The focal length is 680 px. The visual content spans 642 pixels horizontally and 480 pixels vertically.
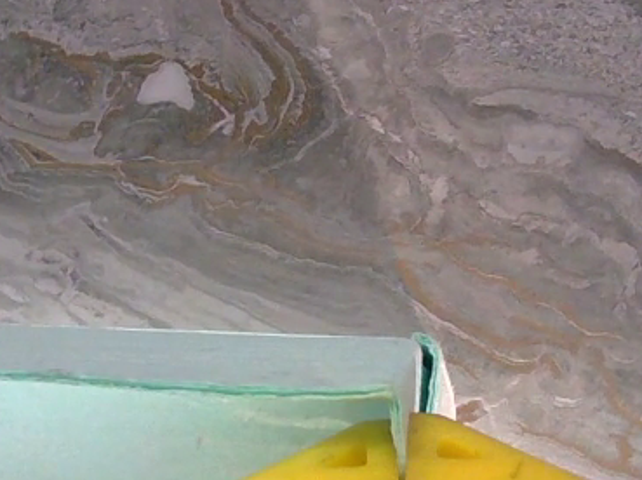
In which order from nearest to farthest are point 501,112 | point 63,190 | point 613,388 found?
point 613,388, point 501,112, point 63,190

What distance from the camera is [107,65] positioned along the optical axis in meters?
0.255

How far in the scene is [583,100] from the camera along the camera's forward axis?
0.710 ft

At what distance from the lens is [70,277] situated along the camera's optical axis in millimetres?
239

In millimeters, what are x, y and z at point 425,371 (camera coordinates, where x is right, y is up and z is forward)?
(17, -21, 108)

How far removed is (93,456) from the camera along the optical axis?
0.353ft

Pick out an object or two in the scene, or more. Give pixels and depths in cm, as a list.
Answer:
- paper box [98, 449]: 10.7 cm

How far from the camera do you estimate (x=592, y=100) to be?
21.6cm

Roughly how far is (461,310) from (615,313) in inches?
1.84

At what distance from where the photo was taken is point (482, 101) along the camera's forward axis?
0.733ft

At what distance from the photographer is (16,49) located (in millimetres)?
264

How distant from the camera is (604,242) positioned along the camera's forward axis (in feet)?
0.675

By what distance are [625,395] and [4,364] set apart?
16.5 centimetres

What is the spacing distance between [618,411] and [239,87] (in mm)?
164

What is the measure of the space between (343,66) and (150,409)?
0.528ft

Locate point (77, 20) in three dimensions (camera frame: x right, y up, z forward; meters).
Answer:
(-0.091, 0.083, 0.261)

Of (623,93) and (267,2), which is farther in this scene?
(267,2)

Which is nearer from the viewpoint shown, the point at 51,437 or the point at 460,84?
the point at 51,437
